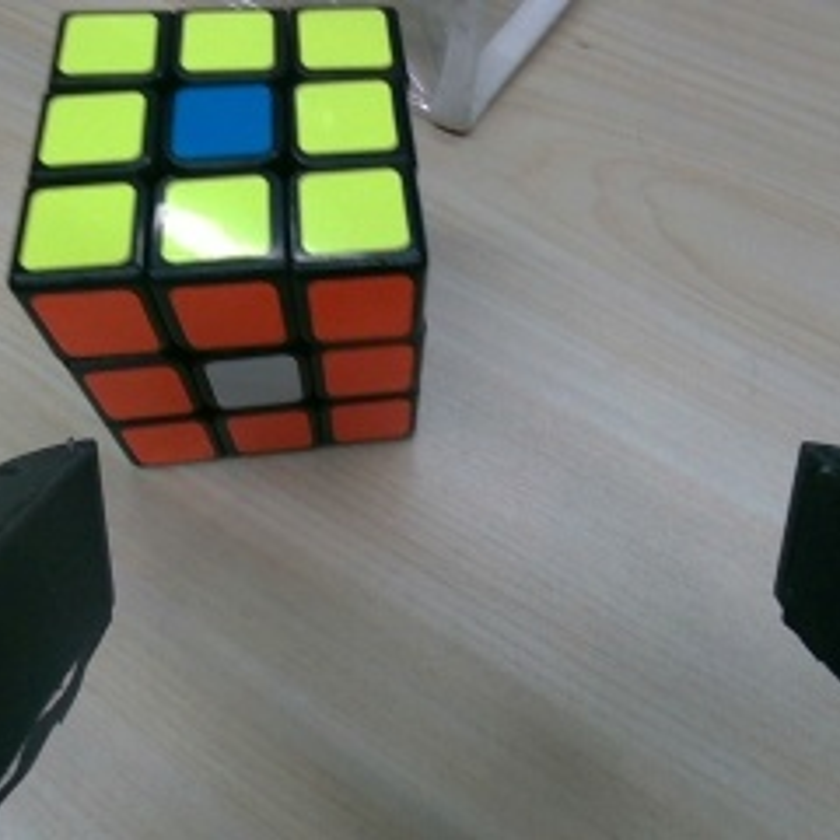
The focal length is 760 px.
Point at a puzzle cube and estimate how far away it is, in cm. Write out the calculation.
Location: (222, 246)
Endpoints: (19, 236), (421, 236)
Size in pixels = 421 - 19 = 402 px
Physical size ≈ 5.5 cm
Distance from the camera = focal length × physical size / size in pixels = 760 × 5.5 / 402 = 10.4 cm
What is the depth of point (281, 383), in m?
0.126
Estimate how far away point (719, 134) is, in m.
0.196
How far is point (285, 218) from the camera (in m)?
0.105
